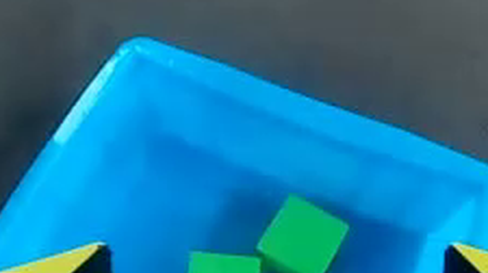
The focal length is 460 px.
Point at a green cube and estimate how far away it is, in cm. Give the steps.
Location: (302, 241)
Endpoints: (271, 224), (331, 259)
Size in the image = sqrt((331 - 271)^2 + (259 - 224)^2) = 69 px
Actual size: about 2.9 cm
Depth = focal length * actual size / size in the image = 460 * 2.9 / 69 = 19.3 cm
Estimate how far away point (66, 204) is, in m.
0.178
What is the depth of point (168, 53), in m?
0.188
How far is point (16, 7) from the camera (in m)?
0.299
